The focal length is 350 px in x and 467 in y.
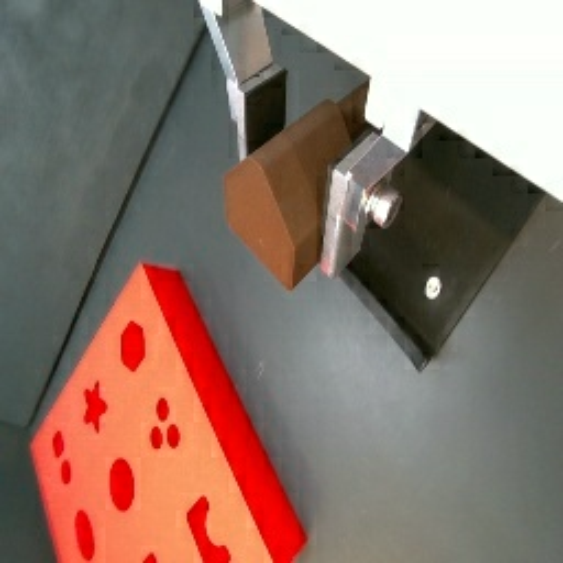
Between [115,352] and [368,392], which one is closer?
[368,392]

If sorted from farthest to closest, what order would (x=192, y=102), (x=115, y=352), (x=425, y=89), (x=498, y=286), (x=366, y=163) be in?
1. (x=192, y=102)
2. (x=115, y=352)
3. (x=498, y=286)
4. (x=366, y=163)
5. (x=425, y=89)

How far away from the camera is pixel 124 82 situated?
14.29 inches

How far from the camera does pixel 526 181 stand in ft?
0.640

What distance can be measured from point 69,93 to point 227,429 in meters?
0.307

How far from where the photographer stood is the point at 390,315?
202mm

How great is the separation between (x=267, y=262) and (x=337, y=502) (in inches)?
7.57

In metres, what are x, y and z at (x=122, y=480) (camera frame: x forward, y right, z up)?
(0.334, -0.150, -0.145)

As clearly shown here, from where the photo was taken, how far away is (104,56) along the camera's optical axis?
35.2 centimetres

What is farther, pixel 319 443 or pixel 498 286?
pixel 319 443

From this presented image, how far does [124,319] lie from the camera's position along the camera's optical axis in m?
0.326

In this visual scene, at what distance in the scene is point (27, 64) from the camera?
1.126 feet

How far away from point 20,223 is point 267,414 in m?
0.327

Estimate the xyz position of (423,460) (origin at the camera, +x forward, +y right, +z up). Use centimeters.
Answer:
(24.1, 10.5, -9.4)

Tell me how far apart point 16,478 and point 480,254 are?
0.550m

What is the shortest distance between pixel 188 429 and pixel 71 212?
25.3 centimetres

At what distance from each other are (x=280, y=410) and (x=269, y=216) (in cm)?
19.5

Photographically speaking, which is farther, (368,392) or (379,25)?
(368,392)

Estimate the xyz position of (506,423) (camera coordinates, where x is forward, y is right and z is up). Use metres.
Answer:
(0.219, 0.149, -0.067)

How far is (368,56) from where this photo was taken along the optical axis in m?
0.079

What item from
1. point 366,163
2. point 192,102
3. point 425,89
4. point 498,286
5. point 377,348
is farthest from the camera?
point 192,102

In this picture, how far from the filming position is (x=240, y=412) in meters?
0.307

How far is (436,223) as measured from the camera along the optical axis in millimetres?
241
